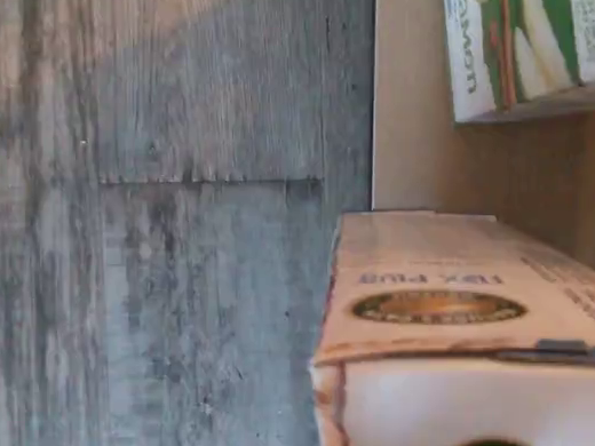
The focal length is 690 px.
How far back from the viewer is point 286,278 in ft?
1.35

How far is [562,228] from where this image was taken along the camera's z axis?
32.3 cm

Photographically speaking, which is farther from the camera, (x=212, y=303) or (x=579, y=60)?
(x=212, y=303)

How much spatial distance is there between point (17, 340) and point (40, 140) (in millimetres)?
121

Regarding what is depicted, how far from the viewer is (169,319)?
0.42m

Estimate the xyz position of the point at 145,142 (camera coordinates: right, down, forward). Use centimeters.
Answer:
(-8.9, -4.7, 41.1)

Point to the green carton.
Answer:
[557, 17]

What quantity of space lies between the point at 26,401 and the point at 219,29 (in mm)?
251

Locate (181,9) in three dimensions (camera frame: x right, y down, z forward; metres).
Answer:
(-0.067, -0.123, 0.405)

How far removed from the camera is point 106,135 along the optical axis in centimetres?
41.2

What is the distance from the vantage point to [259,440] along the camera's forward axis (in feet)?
1.38

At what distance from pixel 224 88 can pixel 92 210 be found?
0.11m

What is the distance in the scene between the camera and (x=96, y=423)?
42.5cm

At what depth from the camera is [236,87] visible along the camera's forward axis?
1.331 feet

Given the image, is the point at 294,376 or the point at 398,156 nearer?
the point at 398,156

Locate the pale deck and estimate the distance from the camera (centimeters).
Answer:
(410, 109), 32.3 centimeters

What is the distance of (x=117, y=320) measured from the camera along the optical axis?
420mm

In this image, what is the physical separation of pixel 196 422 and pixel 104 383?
60 millimetres

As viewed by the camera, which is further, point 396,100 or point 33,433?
point 33,433
